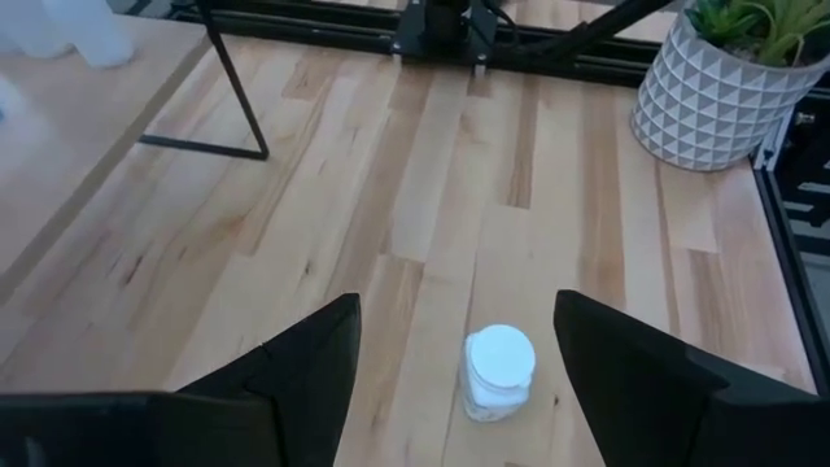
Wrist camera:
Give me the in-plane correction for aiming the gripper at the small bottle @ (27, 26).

11.2 inches left / 3.7 inches up

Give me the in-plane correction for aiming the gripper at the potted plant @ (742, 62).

10.3 inches right / 3.0 inches up

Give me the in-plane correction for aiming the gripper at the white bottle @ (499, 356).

1.5 inches right / 3.9 inches down

